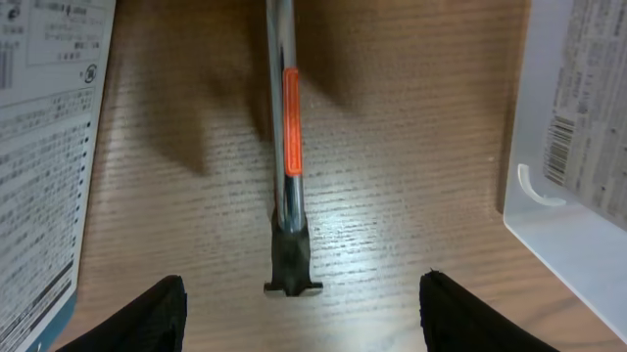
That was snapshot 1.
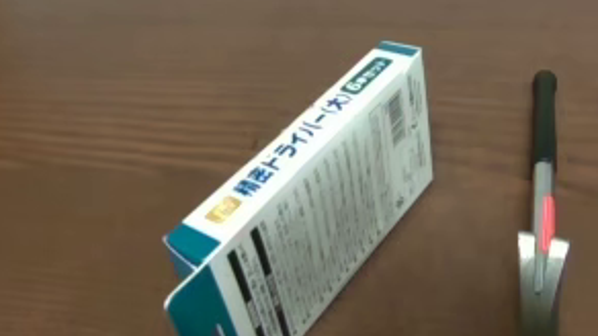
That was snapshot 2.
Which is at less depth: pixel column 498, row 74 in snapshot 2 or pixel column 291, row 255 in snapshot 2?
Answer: pixel column 291, row 255 in snapshot 2
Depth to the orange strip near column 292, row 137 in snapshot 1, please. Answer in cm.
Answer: 10.0
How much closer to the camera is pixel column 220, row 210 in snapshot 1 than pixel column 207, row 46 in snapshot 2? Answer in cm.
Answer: 30.0
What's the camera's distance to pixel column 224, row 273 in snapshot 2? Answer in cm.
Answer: 22.0
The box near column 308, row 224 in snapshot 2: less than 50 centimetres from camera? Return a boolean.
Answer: True
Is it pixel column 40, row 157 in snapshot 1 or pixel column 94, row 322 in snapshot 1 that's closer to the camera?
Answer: pixel column 40, row 157 in snapshot 1
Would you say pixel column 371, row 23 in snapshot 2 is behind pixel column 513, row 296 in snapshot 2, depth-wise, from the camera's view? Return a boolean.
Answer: True
